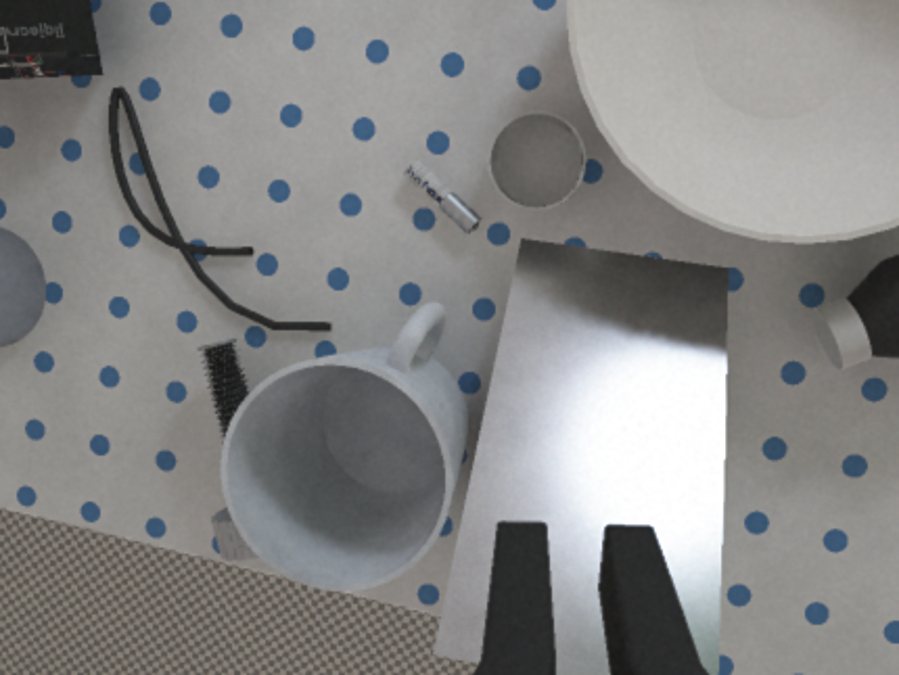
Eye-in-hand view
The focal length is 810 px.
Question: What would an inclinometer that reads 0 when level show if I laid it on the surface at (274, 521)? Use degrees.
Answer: 86

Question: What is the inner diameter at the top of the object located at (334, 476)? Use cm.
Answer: 9

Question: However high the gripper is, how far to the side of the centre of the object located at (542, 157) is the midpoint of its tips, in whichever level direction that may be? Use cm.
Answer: 10

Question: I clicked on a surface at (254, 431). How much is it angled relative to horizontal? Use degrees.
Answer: 86

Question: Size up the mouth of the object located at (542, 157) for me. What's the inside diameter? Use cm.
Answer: 4

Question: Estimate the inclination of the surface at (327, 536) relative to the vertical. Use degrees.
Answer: 4

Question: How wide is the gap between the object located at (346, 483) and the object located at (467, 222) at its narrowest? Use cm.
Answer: 4

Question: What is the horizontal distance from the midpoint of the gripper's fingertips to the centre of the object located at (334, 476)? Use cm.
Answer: 10

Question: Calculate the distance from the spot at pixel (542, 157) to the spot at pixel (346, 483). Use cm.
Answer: 19

